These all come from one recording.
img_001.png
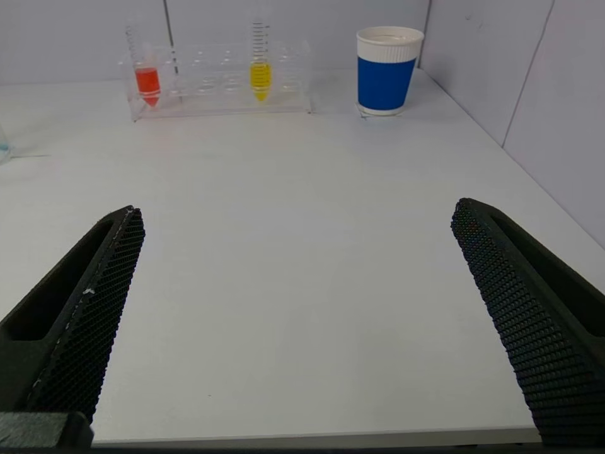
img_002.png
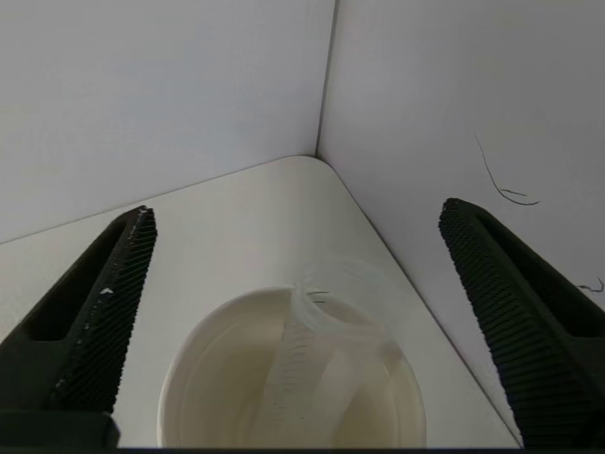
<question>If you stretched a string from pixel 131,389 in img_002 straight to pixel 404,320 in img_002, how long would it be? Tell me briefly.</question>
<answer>Close to 6.0 inches.</answer>
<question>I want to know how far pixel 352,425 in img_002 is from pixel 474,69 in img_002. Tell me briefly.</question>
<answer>Estimated: 5.1 inches.</answer>
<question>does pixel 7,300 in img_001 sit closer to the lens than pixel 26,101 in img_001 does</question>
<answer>Yes.</answer>
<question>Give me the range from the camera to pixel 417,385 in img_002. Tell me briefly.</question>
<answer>I'd estimate 5.0 inches.</answer>
